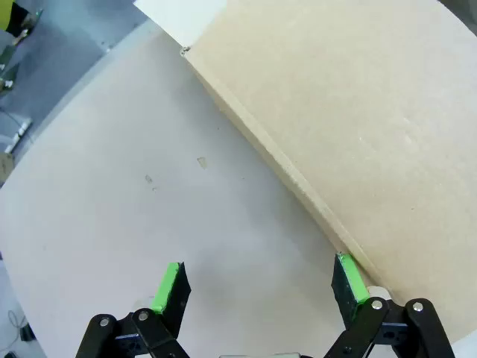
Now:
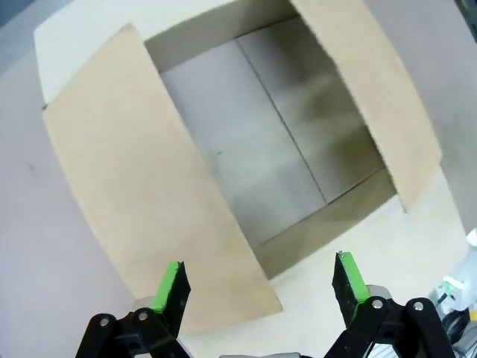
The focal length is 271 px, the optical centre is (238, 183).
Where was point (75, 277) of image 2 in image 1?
[232, 322]
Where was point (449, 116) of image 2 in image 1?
out of view
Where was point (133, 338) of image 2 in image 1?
on the gripper
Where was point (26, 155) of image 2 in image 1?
[139, 165]
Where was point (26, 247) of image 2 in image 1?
[148, 290]
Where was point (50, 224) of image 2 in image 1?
[187, 251]
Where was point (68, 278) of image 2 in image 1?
[220, 325]
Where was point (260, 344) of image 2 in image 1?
out of view
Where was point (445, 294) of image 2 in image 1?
out of view
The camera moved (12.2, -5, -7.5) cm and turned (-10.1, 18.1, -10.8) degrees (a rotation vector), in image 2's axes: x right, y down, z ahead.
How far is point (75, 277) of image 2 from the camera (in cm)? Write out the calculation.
In image 1: (232, 322)
Lens distortion: too large to triangulate
Depth ~ 30.8 cm
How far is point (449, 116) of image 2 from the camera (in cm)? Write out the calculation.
In image 1: out of view, so can't triangulate
Depth ~ 37.3 cm
